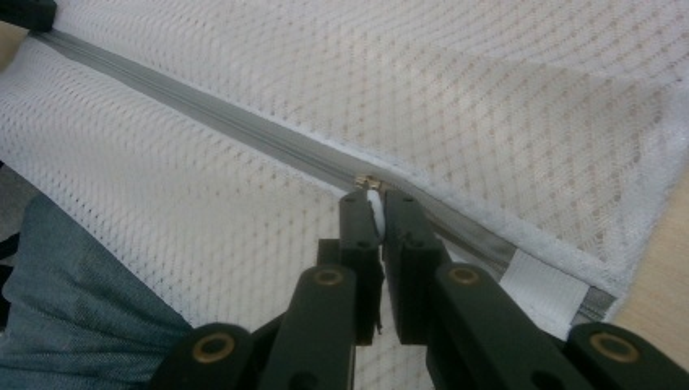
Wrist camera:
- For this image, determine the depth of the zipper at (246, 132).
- 18.6 centimetres.
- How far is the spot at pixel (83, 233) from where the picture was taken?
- 26.8 centimetres.
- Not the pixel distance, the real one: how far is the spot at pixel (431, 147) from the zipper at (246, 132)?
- 9.8 centimetres.
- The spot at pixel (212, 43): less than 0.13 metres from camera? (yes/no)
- No.
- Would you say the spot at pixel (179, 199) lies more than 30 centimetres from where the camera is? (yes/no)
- No.
